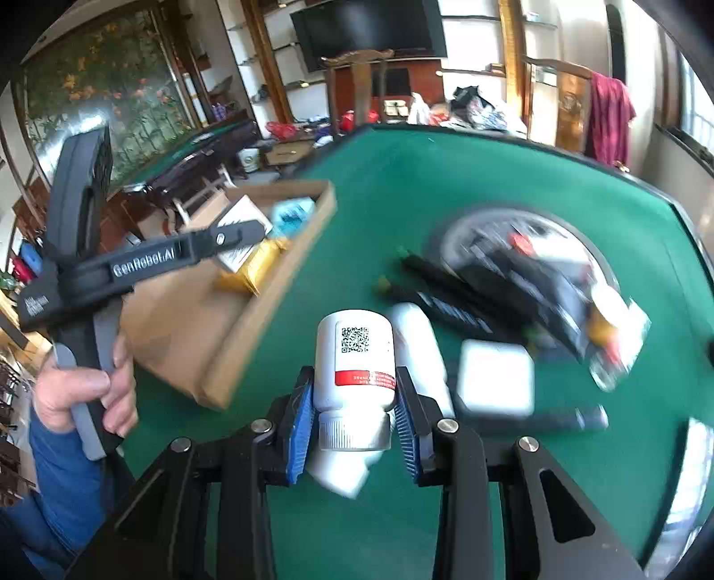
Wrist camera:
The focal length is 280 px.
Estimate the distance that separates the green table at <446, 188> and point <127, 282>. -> 15.7 inches.
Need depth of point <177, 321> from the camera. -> 11.0 inches.
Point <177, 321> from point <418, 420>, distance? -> 12.0 inches.
